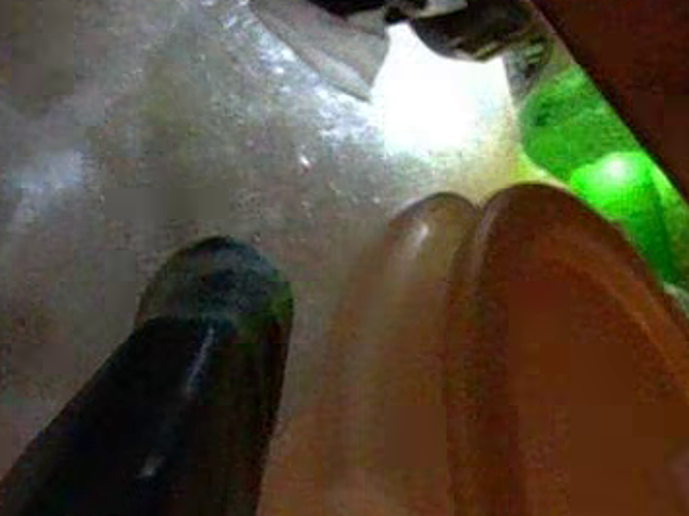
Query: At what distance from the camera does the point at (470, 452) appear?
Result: 0.098m
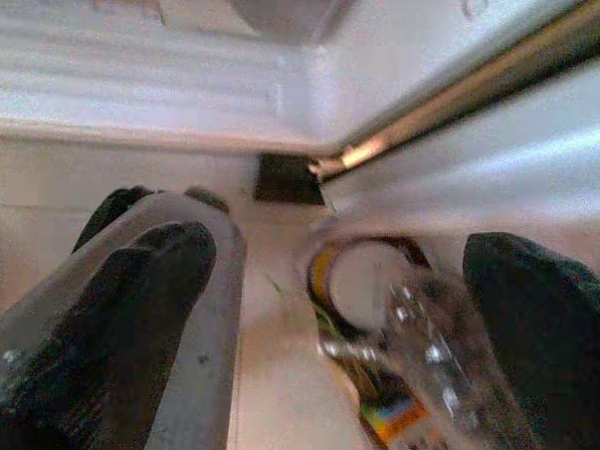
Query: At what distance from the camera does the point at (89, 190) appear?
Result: 0.547m
